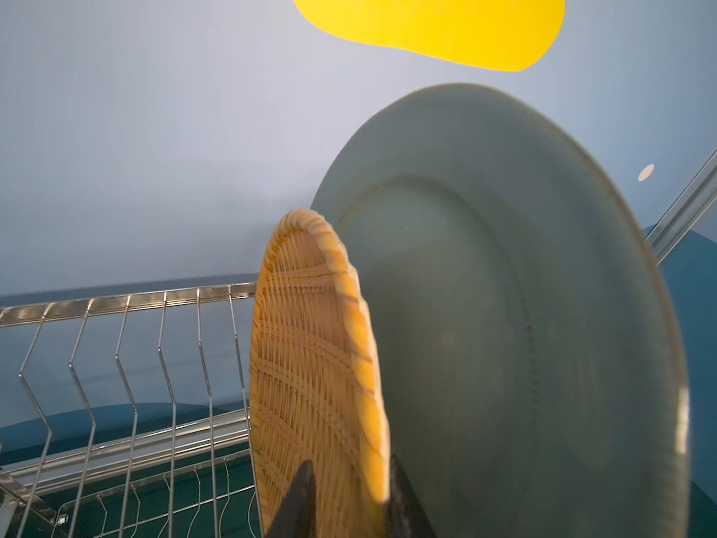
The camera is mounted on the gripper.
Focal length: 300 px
### The point at 403,239 from the point at 598,390, distance? Use cm. Just the number.
8.1

### Tell me which of the point at 598,390 and the point at 646,36 is more distant from the lens.
point at 646,36

### How much distance separates the camera from the point at 485,70? Use cm. Just the number.
30.4

### Next, the distance between the point at 37,118 and the point at 102,479. Use cm. Just the number.
35.8

### How far is the point at 45,217 from me, looking through this camera? Use cm. Just the number.
22.9

### How far apart are the point at 646,36 and the point at 45,217 in real space, point to point? Use cm. Just the number.
59.3

### Tell me the distance from the camera to the point at 102,479. Use cm. Just the number.
32.2

### Depth-wise, how much farther is the point at 37,118 than the point at 403,239? Use cm. Just the number.
7.0

